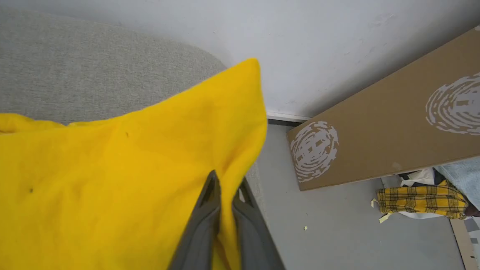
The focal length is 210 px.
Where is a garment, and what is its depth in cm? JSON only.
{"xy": [436, 199], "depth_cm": 77.3}
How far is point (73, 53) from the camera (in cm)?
21.7
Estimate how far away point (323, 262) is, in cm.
72.2
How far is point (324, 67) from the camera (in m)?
0.53
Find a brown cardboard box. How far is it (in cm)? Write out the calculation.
Position in the image: (412, 124)
Edges: (383, 79), (431, 166)
Size in pixels = sqrt((431 - 383)^2 + (166 - 79)^2) = 99 px
Actual size ≈ 24.1 cm
Depth = focal length * actual size / size in pixels = 210 * 24.1 / 99 = 51.1 cm
